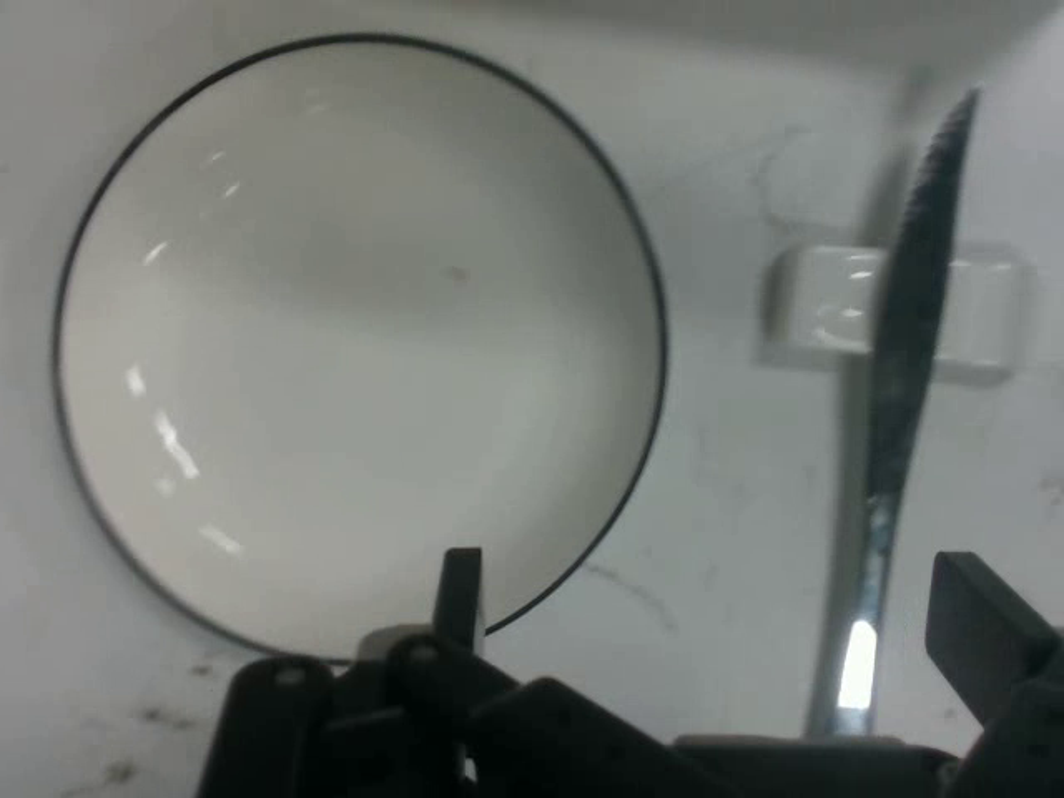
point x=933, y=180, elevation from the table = 2.2 centimeters.
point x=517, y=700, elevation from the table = 19.6 centimeters.
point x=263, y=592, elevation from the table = 1.6 centimeters.
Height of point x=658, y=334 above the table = 2.2 centimeters.
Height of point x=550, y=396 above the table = 0.0 centimeters.
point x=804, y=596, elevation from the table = 0.0 centimeters.
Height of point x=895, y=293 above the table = 2.0 centimeters.
